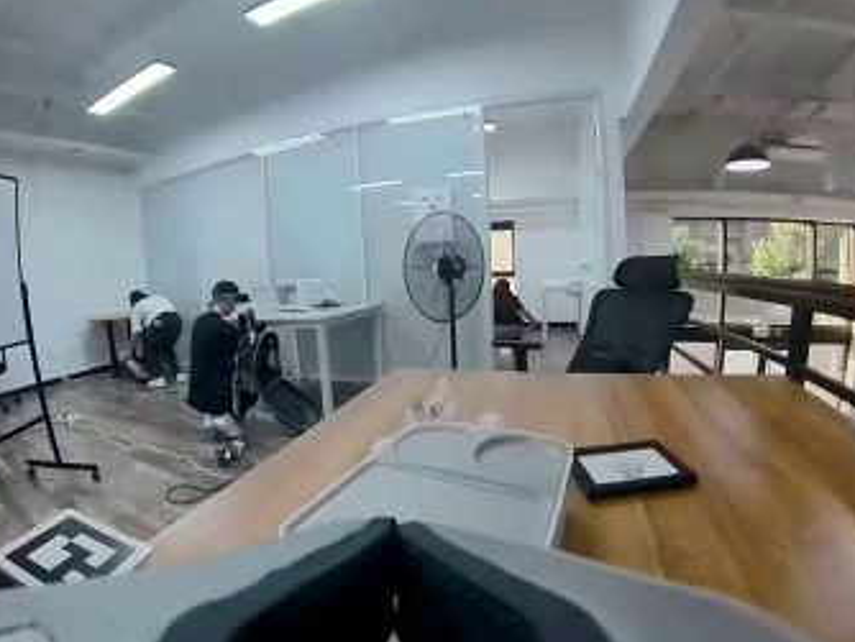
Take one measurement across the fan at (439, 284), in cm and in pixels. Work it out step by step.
Actual size ~ 57.9 cm
Edges: (404, 274), (478, 297)
Apparent size = sqrt((478 - 404)**2 + (297 - 274)**2) = 77 px
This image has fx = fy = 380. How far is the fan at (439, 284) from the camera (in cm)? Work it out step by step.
Depth = focal length * actual size / apparent size = 380 * 57.9 / 77 = 285.7 cm
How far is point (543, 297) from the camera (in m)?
4.157
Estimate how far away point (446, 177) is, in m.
2.861
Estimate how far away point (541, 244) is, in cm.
402.2
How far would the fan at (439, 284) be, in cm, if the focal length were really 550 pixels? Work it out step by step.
Depth = focal length * actual size / apparent size = 550 * 57.9 / 77 = 413.6 cm
